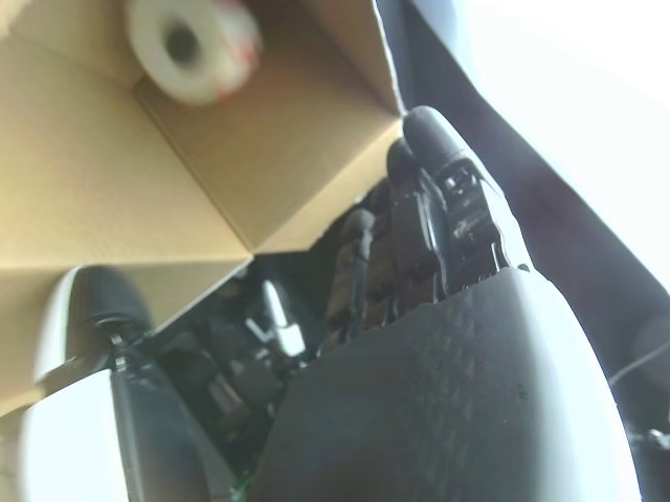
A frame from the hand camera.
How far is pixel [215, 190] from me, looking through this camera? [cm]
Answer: 25.0 centimeters, roughly.
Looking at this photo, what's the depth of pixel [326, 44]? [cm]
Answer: The depth is 22.9 centimeters.
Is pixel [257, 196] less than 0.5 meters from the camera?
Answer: Yes.
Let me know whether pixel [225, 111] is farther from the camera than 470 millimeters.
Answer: No.
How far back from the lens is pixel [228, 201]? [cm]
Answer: Roughly 24.8 centimeters.
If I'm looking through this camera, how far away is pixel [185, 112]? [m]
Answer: I'd estimate 0.252 meters.
